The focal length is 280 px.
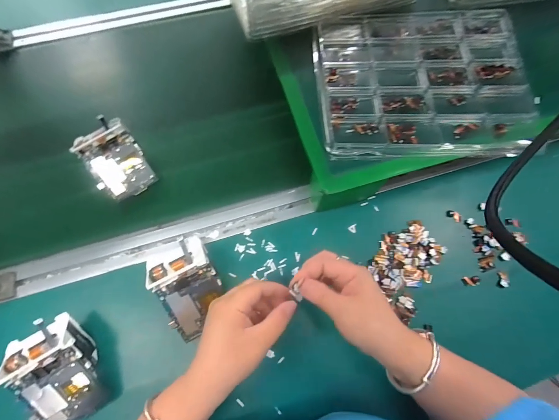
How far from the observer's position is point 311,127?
370mm

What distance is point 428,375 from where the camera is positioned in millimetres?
250

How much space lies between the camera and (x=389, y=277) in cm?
38.1

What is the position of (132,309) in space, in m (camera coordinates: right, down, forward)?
(-0.206, 0.141, 0.394)

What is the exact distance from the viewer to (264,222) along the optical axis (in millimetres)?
410

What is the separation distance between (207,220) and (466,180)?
15.30 inches

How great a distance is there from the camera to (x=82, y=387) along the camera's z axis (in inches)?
12.52

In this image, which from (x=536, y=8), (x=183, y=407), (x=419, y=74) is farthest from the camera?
(x=536, y=8)

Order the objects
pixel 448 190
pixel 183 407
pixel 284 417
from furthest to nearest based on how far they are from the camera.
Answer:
pixel 448 190 > pixel 284 417 > pixel 183 407

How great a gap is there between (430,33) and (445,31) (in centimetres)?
2.3

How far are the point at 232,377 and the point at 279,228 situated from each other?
0.210m

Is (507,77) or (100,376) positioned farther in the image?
(507,77)

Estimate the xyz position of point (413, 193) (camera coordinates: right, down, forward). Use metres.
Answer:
(0.201, -0.025, 0.421)

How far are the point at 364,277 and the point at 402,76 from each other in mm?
289

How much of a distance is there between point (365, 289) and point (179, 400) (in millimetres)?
189

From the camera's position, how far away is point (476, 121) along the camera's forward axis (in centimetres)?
36.5

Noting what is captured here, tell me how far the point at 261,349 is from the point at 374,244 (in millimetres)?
228

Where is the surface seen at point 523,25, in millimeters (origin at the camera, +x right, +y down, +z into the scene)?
(440, -331, 512)

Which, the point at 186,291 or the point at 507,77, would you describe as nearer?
the point at 186,291

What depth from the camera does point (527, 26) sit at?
0.507 meters

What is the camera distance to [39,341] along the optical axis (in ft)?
1.047

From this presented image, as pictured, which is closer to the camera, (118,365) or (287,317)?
(287,317)

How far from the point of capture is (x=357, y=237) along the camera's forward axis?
1.347 ft
